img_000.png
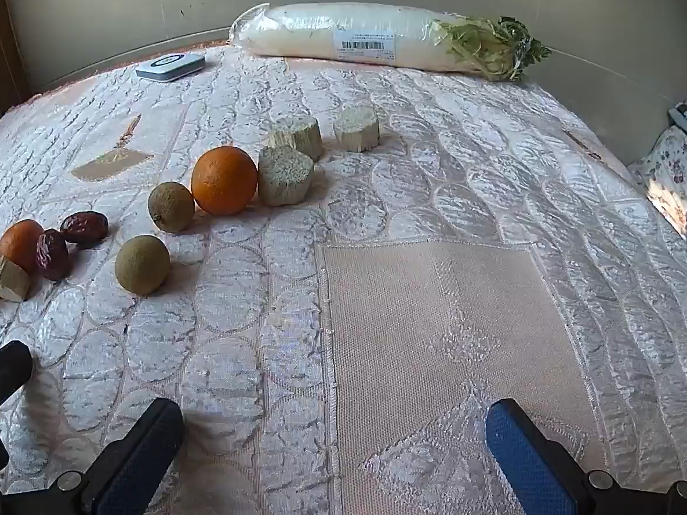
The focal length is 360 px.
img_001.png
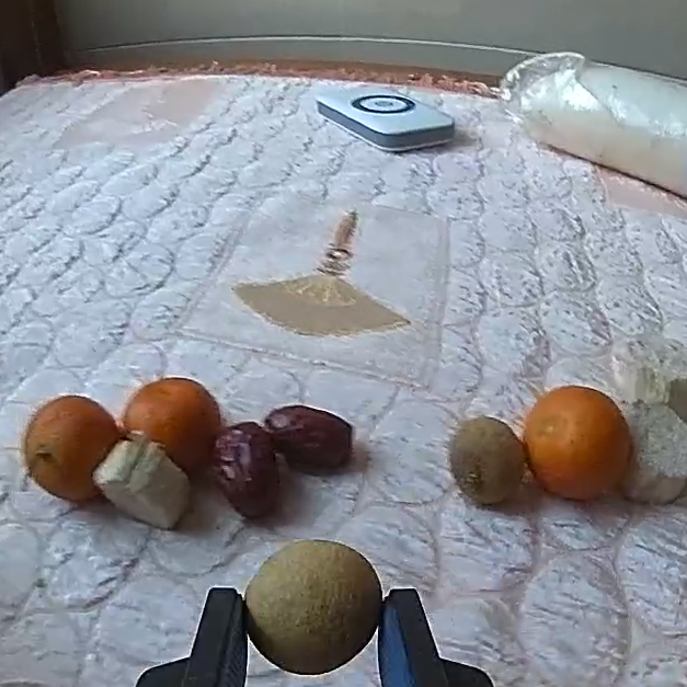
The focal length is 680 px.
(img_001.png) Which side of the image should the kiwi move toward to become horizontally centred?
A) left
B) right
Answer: A
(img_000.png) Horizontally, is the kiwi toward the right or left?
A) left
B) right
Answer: A
